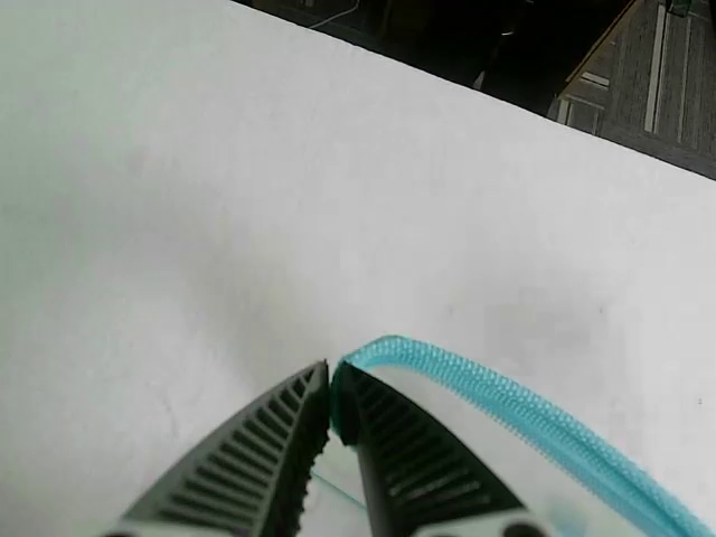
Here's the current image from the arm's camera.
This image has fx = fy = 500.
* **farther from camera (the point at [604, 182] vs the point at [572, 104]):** the point at [572, 104]
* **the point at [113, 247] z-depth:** 0.306 meters
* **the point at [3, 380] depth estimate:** 0.279 meters
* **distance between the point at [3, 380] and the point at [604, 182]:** 0.397 meters
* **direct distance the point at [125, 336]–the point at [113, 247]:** 0.055 meters
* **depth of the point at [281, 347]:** 0.299 meters
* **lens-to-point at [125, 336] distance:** 0.292 meters
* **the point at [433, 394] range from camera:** 0.276 meters
